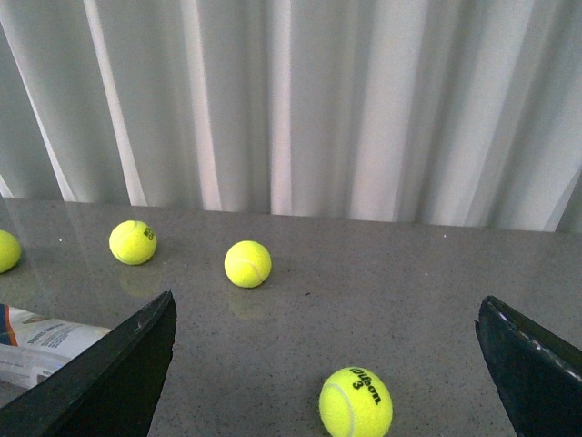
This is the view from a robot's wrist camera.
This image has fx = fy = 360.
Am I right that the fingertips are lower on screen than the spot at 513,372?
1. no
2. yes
1
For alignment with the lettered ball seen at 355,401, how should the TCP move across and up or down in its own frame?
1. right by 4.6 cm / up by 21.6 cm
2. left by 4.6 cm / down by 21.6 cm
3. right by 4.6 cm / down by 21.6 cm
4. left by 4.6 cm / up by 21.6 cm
3
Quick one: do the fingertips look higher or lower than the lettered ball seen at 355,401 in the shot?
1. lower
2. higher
2
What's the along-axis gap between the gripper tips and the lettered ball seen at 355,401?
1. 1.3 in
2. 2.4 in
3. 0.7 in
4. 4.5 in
4
